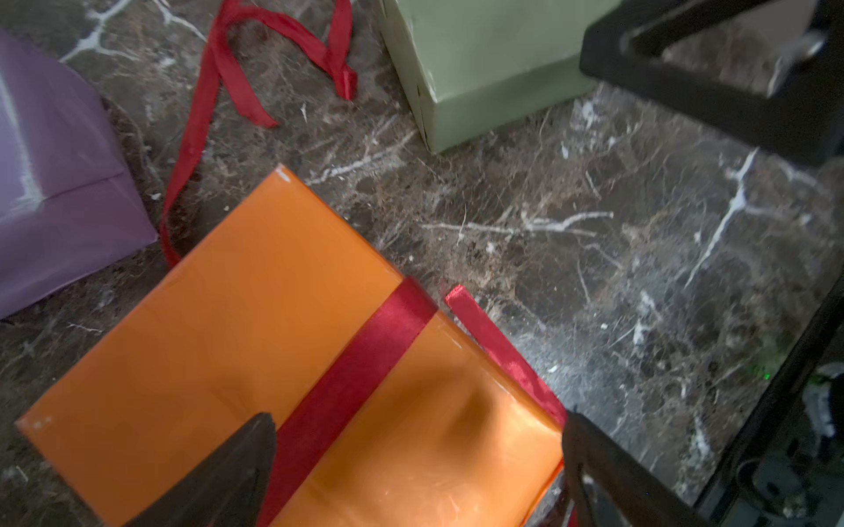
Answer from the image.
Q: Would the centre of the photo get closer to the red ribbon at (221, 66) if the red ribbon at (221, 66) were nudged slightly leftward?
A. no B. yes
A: A
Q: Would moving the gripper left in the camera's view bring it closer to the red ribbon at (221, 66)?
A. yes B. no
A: A
